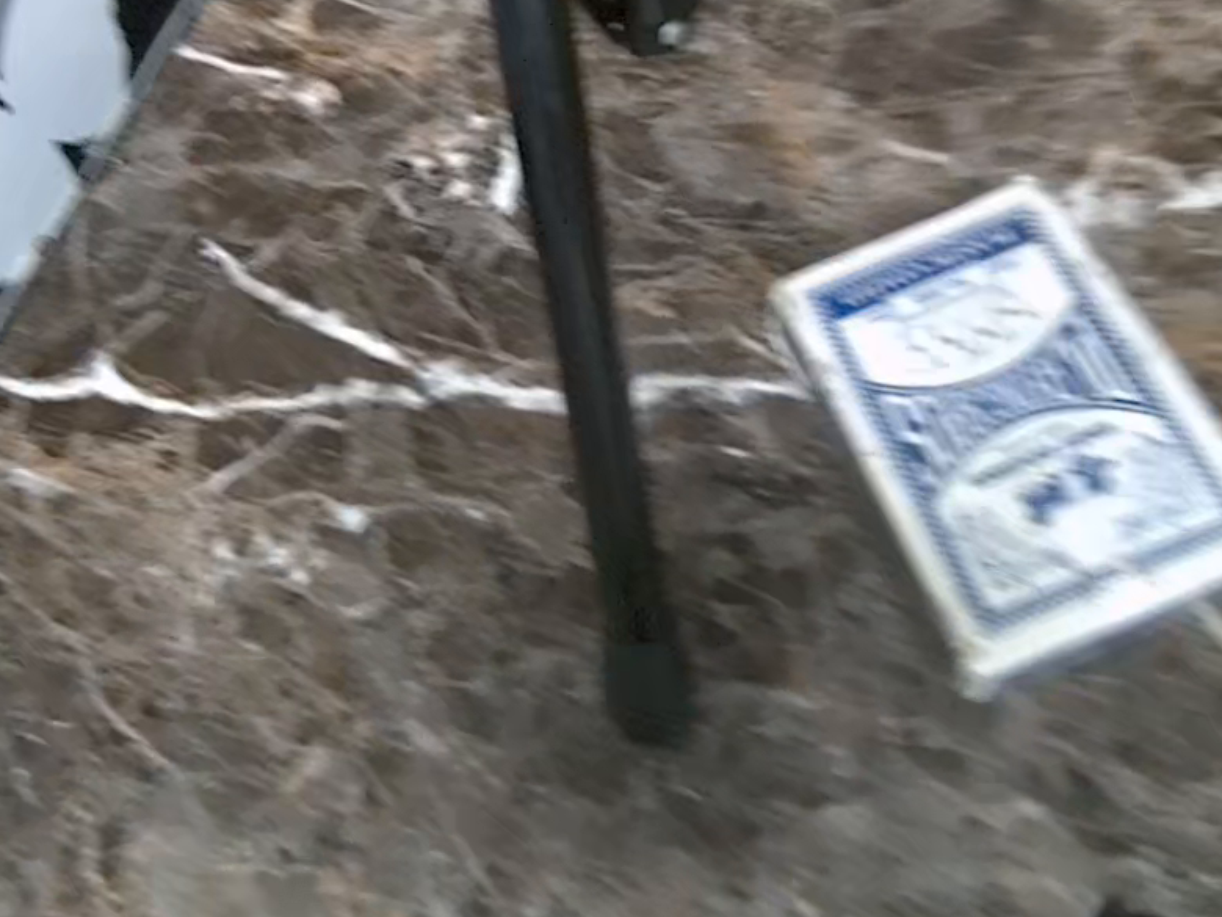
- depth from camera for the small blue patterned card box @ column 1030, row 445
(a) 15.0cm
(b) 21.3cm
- b
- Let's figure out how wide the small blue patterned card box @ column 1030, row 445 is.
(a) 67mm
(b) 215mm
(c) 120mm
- a
